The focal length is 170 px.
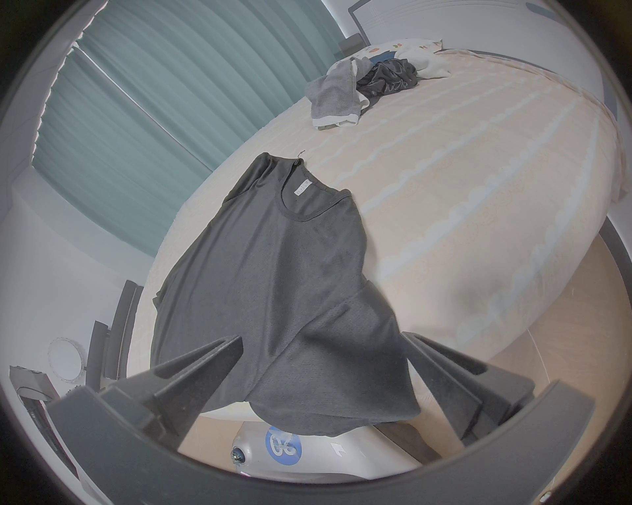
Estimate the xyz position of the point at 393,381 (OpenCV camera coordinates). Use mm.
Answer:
(48, 80, 85)

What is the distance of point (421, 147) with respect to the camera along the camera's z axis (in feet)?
0.60

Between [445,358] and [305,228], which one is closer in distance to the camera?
[445,358]

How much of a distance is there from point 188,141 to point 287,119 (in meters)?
1.12

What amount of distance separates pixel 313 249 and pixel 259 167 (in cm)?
32.1

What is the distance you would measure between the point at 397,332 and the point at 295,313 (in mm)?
95

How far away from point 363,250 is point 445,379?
0.12 metres

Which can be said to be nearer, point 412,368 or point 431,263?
point 412,368

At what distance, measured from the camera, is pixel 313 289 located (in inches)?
6.46

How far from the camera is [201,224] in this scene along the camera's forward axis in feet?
1.72

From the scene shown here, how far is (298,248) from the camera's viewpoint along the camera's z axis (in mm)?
205

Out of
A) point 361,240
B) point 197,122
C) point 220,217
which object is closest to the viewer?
point 361,240

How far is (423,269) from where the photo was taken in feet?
0.40

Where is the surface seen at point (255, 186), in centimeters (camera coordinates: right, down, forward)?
(-14.4, -15.8, 38.2)

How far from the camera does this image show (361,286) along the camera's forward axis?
0.438ft

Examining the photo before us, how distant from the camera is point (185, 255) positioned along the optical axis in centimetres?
44.3

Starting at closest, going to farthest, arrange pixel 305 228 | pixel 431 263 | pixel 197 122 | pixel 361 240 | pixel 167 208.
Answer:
1. pixel 431 263
2. pixel 361 240
3. pixel 305 228
4. pixel 197 122
5. pixel 167 208

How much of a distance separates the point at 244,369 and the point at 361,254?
0.17 meters

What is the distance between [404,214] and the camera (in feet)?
0.50

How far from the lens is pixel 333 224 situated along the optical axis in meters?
0.19

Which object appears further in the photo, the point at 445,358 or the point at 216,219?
the point at 216,219

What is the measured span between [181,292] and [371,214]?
444mm

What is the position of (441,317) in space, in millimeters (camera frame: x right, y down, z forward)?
(88, 46, 99)
